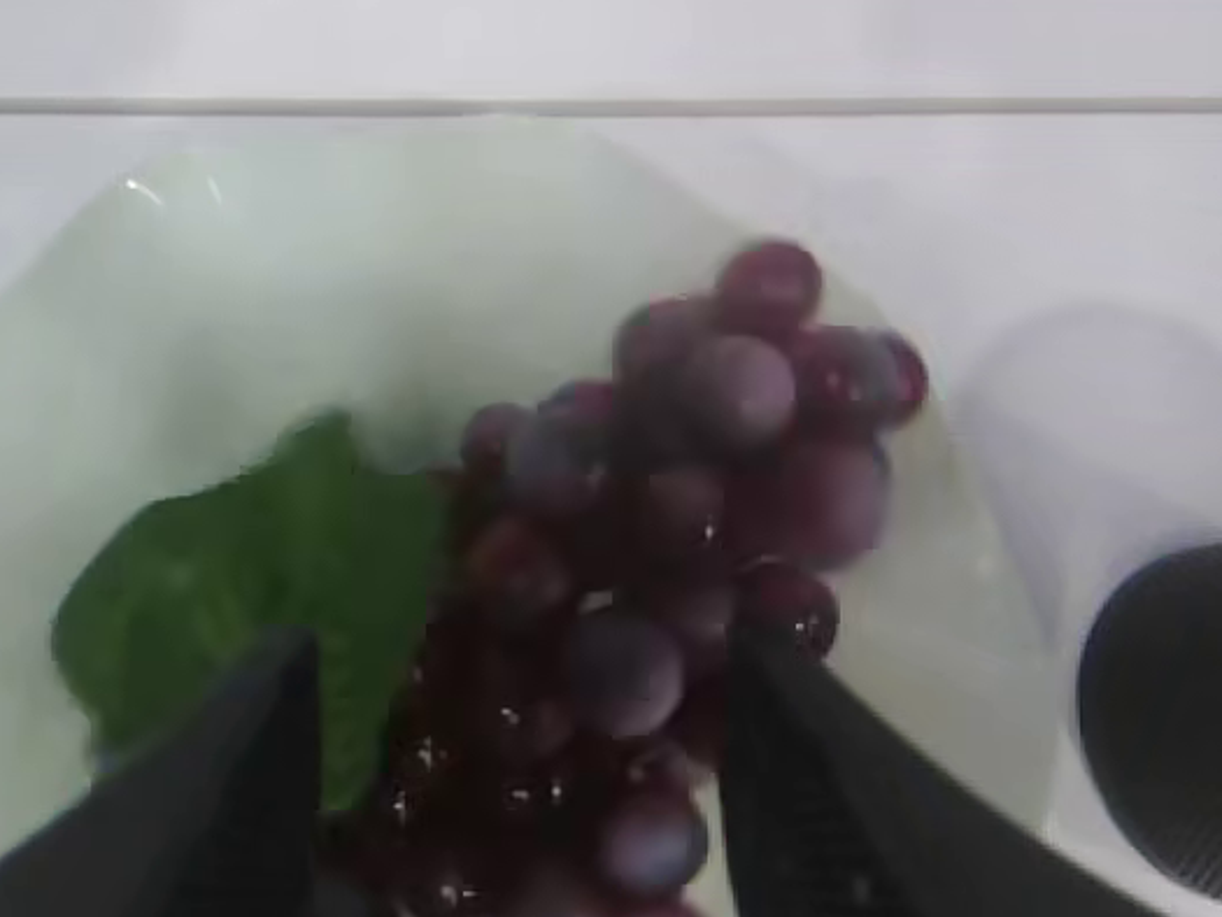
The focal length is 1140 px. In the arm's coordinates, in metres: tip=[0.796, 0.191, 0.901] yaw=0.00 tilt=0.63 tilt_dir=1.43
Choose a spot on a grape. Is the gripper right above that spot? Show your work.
Grape: pixel (622, 664)
Spot straight below the gripper: (480, 699)
Offset right in the image ≈ 0.021 m
Offset up in the image ≈ 0.006 m
Image right, in the arm's axes = (cos(yaw), sin(yaw)) = (cos(0.00), sin(0.00)) = (1.000, 0.000)
Image up, in the arm's axes = (-sin(yaw), cos(yaw)) = (0.000, 1.000)
Move = offset right · image right + offset up · image up = 0.021 · (1.000, 0.000) + 0.006 · (0.000, 1.000) = (0.021, 0.006) m
New position = tip + move = (0.796, 0.191) + (0.021, 0.006) = (0.817, 0.197) m
Length of the move = √(0.021² + 0.006²) = 0.022 m
Lined up (within 0.02 m)? 0.022 ≥ 0.02, so no
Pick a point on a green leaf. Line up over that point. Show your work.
Green leaf: pixel (322, 543)
Spot straight below the gripper: (480, 699)
Offset right in the image ≈ -0.026 m
Offset up in the image ≈ 0.027 m
Image right, in the arm's axes = (cos(yaw), sin(yaw)) = (cos(0.00), sin(0.00)) = (1.000, 0.000)
Image up, in the arm's axes = (-sin(yaw), cos(yaw)) = (0.000, 1.000)
Move = offset right · image right + offset up · image up = -0.026 · (1.000, 0.000) + 0.027 · (0.000, 1.000) = (-0.026, 0.027) m
New position = tip + move = (0.796, 0.191) + (-0.026, 0.027) = (0.770, 0.218) m
Length of the move = √((-0.026)² + 0.027²) = 0.037 m
Lined up before moving (within 0.02 m)? 0.037 ≥ 0.02, so no
